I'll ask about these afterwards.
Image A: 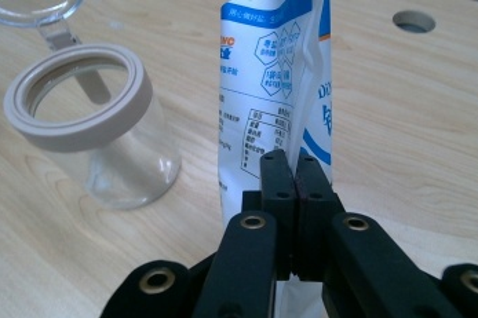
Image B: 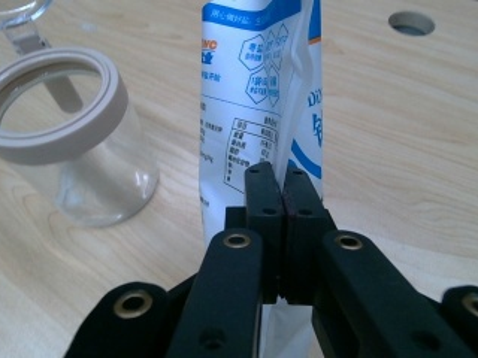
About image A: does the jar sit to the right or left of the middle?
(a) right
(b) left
b

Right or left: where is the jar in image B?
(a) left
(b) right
a

